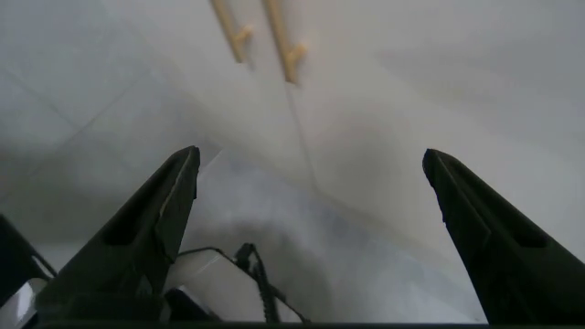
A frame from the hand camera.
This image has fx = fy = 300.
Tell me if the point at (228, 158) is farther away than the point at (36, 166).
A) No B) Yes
B
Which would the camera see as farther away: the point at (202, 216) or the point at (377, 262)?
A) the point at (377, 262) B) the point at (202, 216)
B
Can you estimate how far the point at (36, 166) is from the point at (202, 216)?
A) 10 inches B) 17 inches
B
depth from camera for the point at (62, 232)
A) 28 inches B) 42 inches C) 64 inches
A
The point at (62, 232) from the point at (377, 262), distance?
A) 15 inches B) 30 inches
B
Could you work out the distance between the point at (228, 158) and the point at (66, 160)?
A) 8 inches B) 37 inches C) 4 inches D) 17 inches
D
